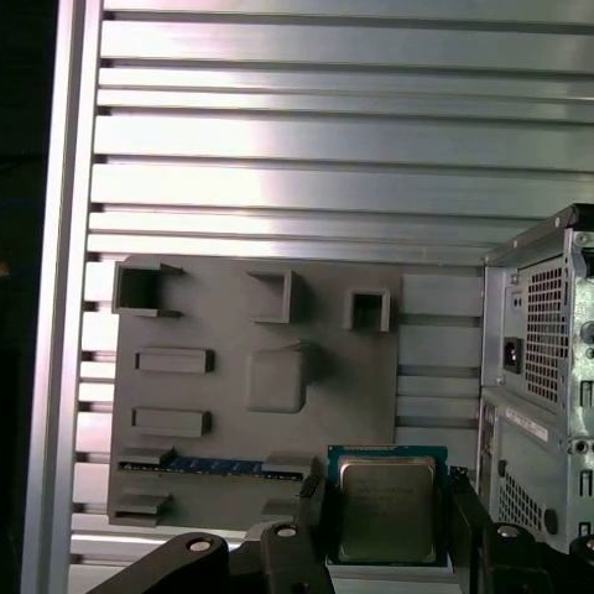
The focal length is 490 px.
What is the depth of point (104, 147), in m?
0.395
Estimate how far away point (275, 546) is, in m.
0.101
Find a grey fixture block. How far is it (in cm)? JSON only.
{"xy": [151, 359], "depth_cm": 37.2}
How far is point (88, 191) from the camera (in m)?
0.393
